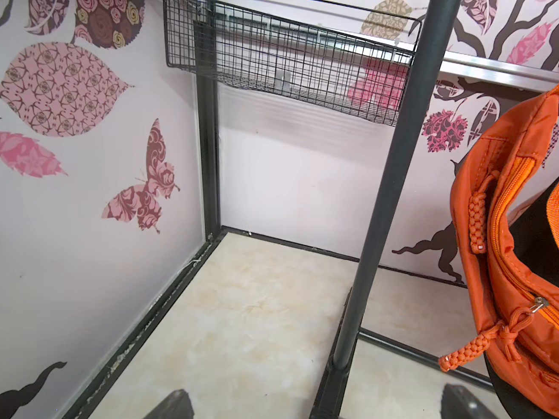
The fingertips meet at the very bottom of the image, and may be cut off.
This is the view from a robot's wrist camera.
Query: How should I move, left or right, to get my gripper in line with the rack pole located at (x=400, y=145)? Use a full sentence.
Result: The rack pole located at (x=400, y=145) is positioned to the gripper's right.
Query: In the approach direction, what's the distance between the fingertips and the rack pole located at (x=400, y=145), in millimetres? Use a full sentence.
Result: Depth-wise, along the approach, the rack pole located at (x=400, y=145) lies in front of the fingers by 166 mm.
